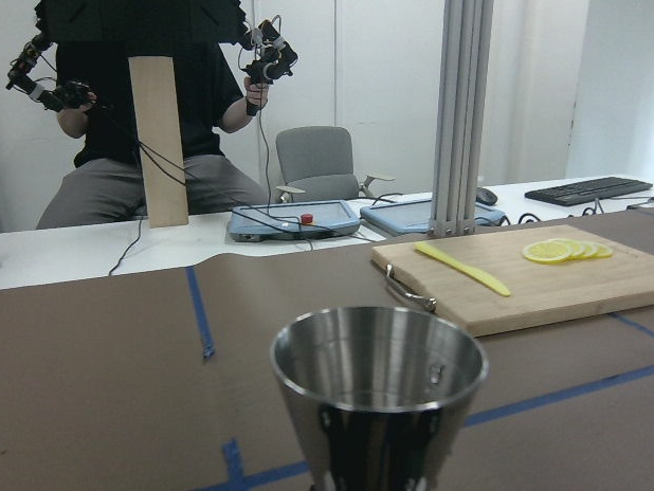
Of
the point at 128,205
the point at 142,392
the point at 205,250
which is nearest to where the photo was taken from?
the point at 142,392

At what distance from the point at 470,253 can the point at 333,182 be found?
6.202 ft

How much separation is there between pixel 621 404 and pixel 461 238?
14.05 inches

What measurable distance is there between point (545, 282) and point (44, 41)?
47.84 inches

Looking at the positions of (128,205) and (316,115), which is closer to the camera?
(128,205)

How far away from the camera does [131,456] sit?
12.74 inches

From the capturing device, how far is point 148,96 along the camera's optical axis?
1136mm

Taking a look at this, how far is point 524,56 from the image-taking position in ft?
8.471

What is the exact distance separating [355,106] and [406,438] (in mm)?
2646

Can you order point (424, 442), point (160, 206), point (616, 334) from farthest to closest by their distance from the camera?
point (160, 206) > point (616, 334) > point (424, 442)

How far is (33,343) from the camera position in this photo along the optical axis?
1.539 feet

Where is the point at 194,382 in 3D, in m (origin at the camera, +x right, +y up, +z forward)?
(-0.109, -0.113, 0.404)

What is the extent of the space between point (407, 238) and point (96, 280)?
43.1 centimetres

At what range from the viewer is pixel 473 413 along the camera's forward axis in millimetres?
359

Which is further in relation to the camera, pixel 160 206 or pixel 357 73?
pixel 357 73

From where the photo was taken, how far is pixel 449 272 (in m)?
0.576

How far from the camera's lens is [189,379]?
0.408 metres

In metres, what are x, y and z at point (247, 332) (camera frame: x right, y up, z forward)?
(-0.078, -0.086, 0.483)

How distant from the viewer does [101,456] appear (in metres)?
0.324

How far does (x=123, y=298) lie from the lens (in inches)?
22.23

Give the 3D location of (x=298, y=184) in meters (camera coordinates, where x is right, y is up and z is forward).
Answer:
(-0.137, 0.298, 2.411)

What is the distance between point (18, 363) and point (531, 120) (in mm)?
2654
